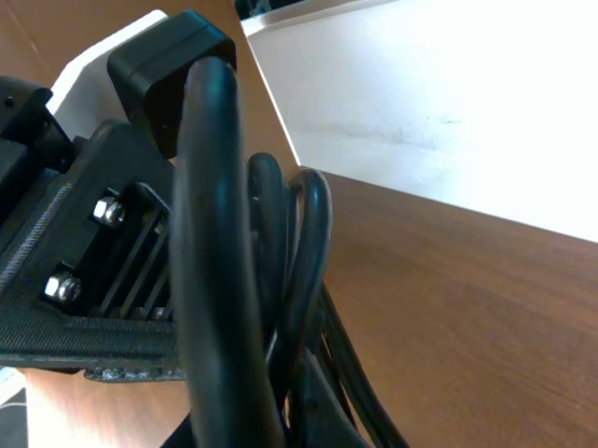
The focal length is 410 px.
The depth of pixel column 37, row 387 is 76.1cm.
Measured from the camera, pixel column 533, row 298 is 54.1cm away.
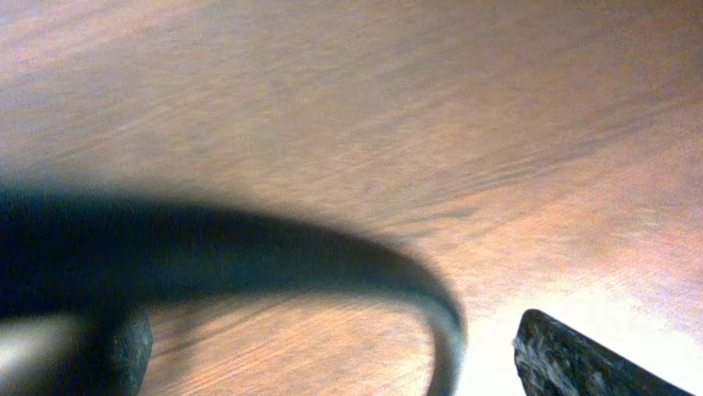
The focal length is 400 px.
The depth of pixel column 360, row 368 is 25.4cm.
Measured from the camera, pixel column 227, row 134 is 30.9cm away.
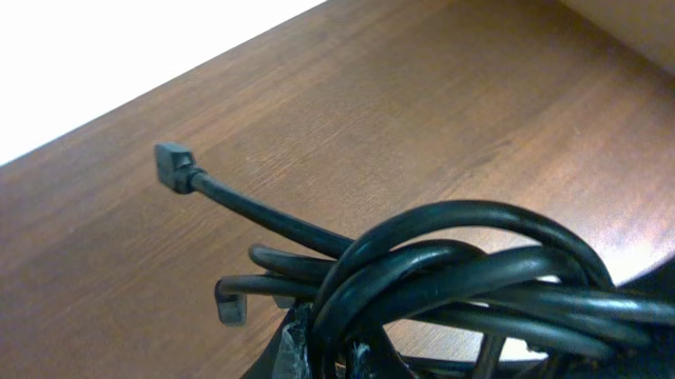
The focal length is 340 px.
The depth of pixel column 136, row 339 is 38.2cm.
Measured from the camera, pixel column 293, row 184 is 47.8cm away.
